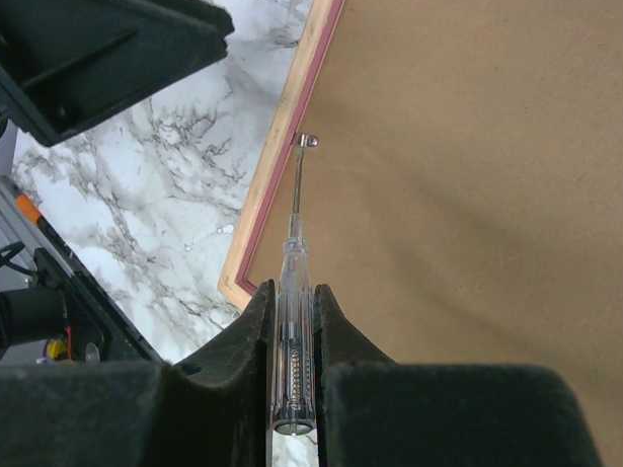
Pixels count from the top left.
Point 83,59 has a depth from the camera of 16.4 centimetres.
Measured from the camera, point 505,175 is 18.5 centimetres away.
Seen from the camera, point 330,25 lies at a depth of 23.4 centimetres.
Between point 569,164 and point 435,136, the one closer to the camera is point 569,164.
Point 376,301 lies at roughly 22.7 centimetres from the camera.
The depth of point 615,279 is 16.1 centimetres.
